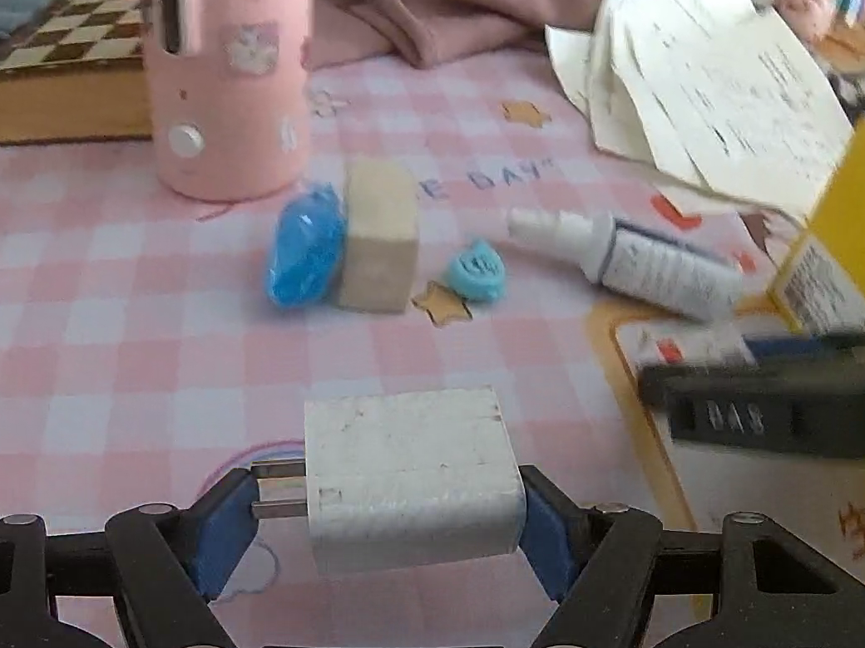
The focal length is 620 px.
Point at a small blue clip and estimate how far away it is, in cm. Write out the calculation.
Position in the image: (473, 276)
Edge pixels: (460, 253), (496, 300)
Span in pixels = √((496 − 460)² + (300 − 253)²) = 59 px
Real span ≈ 2.6 cm
Distance from the camera = focal length × real span / span in pixels = 620 × 2.6 / 59 = 27.3 cm
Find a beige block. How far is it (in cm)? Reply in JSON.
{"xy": [381, 257], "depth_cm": 24.3}
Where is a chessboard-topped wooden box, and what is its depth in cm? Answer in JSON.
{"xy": [66, 81], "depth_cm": 30.6}
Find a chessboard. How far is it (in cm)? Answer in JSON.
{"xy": [94, 24], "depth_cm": 35.7}
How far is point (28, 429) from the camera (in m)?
0.208
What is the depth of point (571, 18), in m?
0.452
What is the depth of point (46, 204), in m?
0.296
